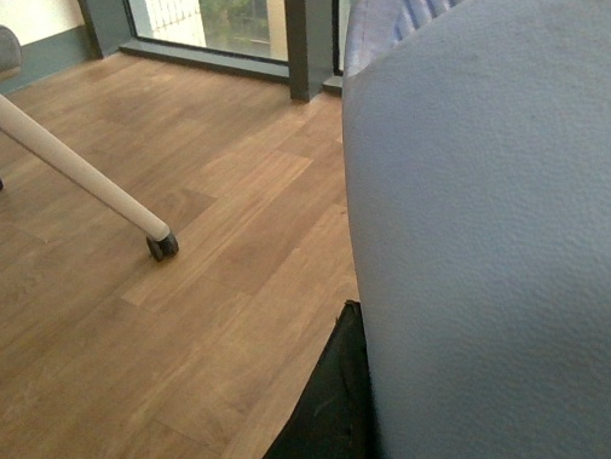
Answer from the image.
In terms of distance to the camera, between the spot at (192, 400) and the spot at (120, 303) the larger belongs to the spot at (120, 303).
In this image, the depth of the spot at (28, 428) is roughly 637 mm.
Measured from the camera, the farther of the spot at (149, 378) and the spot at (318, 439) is the spot at (149, 378).
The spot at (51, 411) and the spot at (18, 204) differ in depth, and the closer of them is the spot at (51, 411).
